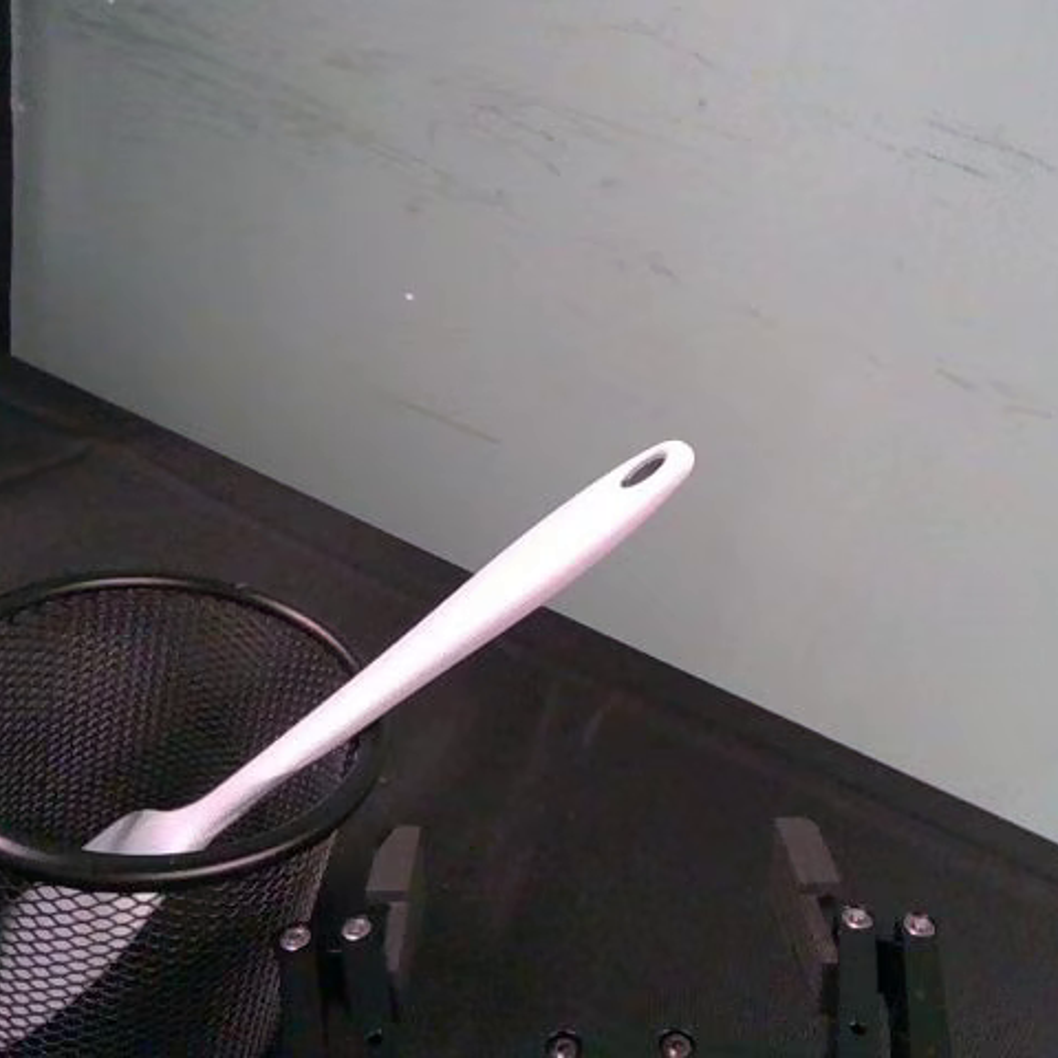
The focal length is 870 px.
### Looking at this picture, how long is the handle at (580,530)?
1. 8.8 centimeters
2. 12.9 centimeters
2

### gripper aperture needed for the handle at (580,530) (cm)?
1.1 centimeters

